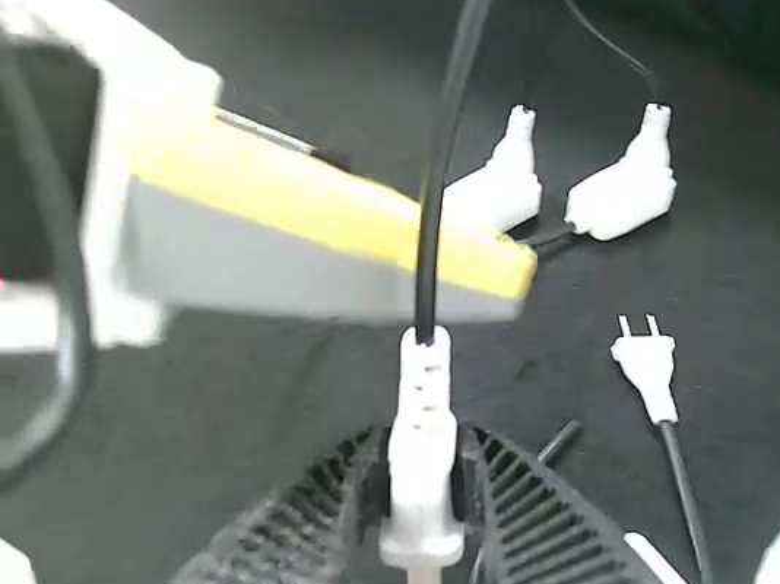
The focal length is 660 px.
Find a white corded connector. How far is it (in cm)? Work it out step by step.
Pixel: (631, 191)
Edges: (616, 164), (666, 210)
Size in pixels = √((666 - 616)² + (210 - 164)²) = 68 px
Physical size ≈ 3.4 cm
Depth = focal length × physical size / size in pixels = 660 × 3.4 / 68 = 33.0 cm
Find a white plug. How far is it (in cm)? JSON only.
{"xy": [419, 535], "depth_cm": 11.9}
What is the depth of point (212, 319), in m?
0.294
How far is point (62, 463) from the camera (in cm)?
25.4
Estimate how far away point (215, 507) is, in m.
0.243
